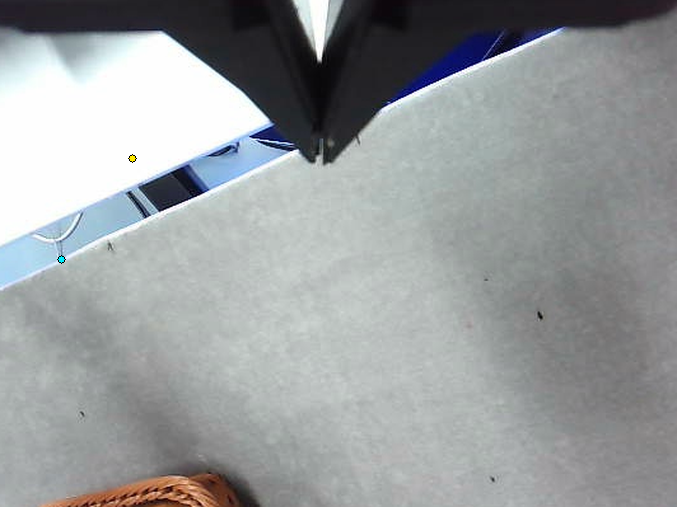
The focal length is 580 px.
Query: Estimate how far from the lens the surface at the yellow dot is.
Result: 42.7 cm.
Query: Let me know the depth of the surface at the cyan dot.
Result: 46.0 cm.
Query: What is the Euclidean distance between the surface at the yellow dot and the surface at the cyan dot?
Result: 10.8 cm.
